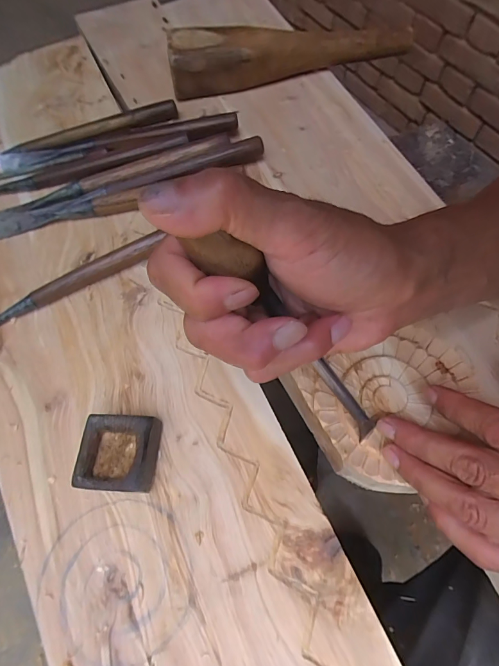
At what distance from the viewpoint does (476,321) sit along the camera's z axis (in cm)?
29.0

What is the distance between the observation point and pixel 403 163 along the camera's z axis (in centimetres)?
36.6

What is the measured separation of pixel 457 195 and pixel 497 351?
257 millimetres

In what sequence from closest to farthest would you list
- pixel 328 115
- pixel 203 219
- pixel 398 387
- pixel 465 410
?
pixel 203 219, pixel 465 410, pixel 398 387, pixel 328 115

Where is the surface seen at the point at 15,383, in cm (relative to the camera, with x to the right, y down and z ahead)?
(-18.7, 4.0, 29.5)

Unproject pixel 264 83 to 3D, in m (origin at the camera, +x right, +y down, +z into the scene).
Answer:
(0.018, -0.292, 0.432)

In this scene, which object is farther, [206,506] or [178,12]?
[178,12]

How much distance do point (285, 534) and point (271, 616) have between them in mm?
44

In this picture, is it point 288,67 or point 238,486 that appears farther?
point 288,67

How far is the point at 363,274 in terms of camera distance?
15.1cm

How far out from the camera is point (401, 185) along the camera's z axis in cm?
35.6

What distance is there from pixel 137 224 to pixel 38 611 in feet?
0.993

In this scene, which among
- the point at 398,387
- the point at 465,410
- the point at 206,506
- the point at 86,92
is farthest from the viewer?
the point at 86,92

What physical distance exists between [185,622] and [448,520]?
0.550 ft

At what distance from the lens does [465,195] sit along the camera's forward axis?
0.449 meters

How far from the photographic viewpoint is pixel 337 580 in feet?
0.728

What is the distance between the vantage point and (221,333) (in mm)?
157

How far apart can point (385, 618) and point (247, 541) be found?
0.540 ft

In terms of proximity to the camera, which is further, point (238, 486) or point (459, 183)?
point (459, 183)

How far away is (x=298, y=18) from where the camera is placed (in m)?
1.644

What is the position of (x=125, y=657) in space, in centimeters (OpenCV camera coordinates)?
(-7.3, 19.0, 21.6)

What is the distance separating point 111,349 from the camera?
30.1cm

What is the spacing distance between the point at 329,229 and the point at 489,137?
1248 millimetres
